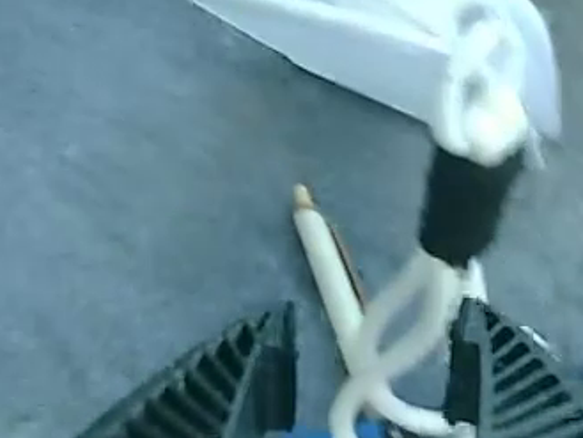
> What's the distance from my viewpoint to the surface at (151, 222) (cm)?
31.2
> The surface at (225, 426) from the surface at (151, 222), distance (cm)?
21.6
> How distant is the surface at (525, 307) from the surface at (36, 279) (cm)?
17.7
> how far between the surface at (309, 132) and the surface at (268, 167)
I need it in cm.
2.5
